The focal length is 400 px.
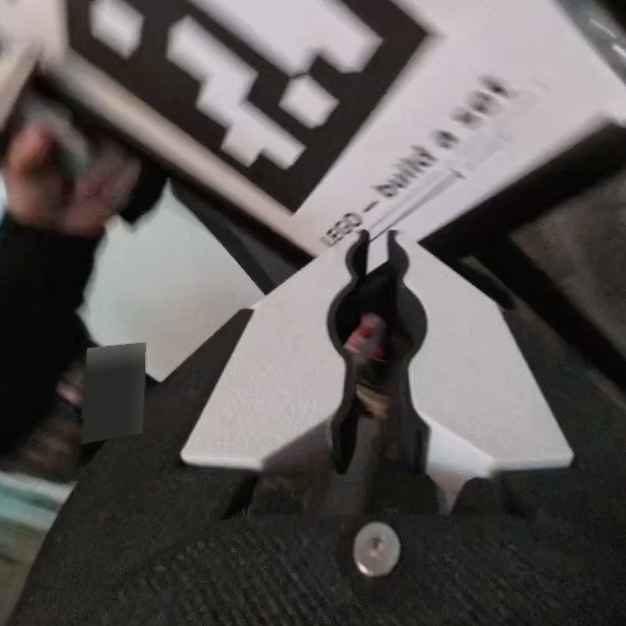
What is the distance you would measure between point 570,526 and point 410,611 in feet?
0.08

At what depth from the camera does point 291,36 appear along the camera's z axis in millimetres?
165

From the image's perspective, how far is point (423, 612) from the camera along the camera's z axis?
0.155ft

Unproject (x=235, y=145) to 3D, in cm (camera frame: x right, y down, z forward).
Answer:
(-4.2, -9.8, 23.2)

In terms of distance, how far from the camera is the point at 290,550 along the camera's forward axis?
2.13 inches

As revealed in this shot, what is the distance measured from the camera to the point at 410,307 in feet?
0.33

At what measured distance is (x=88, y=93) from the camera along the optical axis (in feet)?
0.82

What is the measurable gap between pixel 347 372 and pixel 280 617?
0.04 meters

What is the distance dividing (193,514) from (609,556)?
55 mm

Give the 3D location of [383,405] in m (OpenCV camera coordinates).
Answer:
(0.133, 0.156, 0.718)

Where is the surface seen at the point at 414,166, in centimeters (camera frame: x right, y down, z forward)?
(5.3, -7.6, 19.2)

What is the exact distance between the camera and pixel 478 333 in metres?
0.08

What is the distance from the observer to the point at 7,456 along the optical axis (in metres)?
0.40

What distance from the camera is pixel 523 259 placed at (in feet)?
0.77

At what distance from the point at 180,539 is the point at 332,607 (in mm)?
22

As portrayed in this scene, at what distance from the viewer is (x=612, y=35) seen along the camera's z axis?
109 mm
